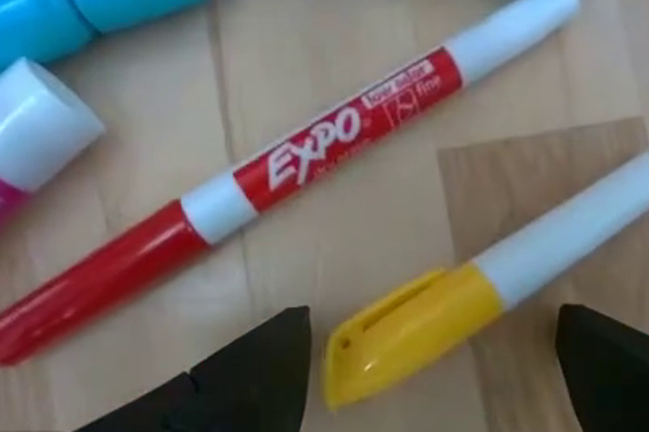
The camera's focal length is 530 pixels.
(1) From the camera's view, to catch the white cap at pixel column 26, row 125 before it topples sideways into the yellow cap at pixel column 400, row 334, put the support on its left or right side?
Solution: right
(2) In a swap of the yellow cap at pixel column 400, row 334 and the white cap at pixel column 26, row 125, is the white cap at pixel column 26, row 125's trip across the image toward the right or left?
Solution: right
